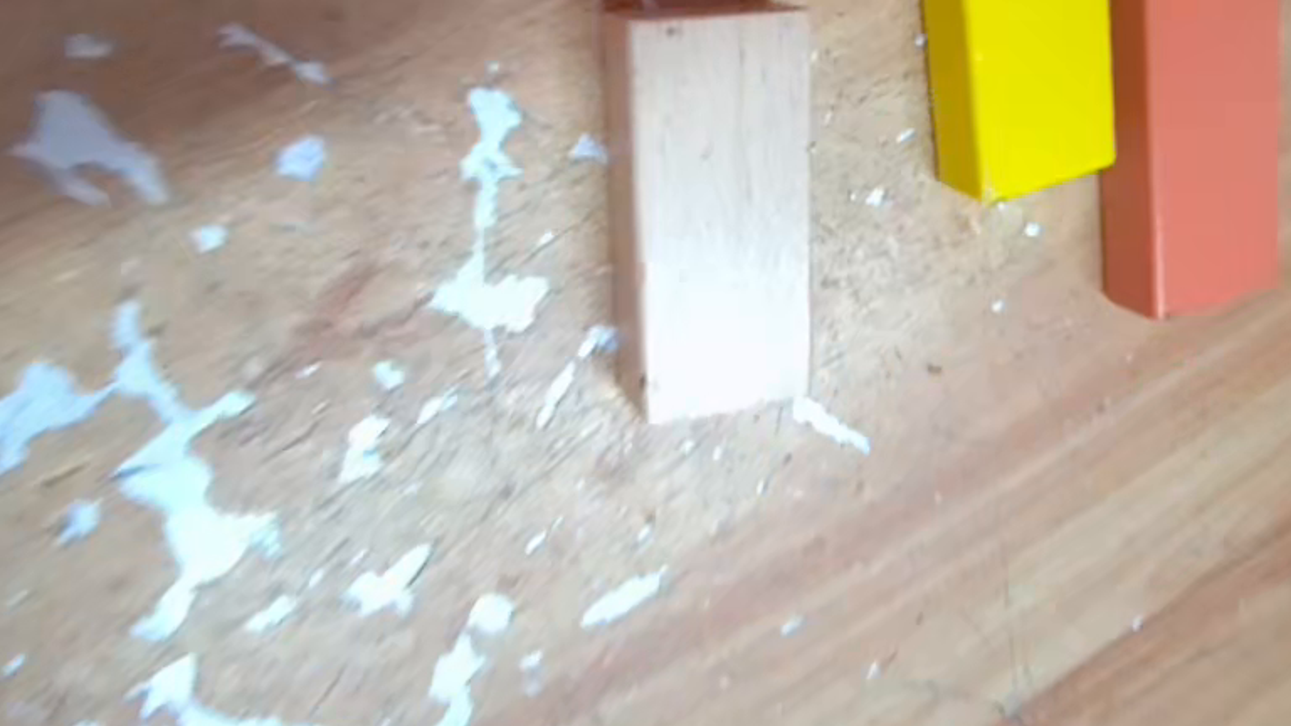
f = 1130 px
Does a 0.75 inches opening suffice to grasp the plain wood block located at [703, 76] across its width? no
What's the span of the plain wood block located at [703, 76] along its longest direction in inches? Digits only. 2.3
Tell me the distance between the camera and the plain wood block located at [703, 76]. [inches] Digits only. 6.6
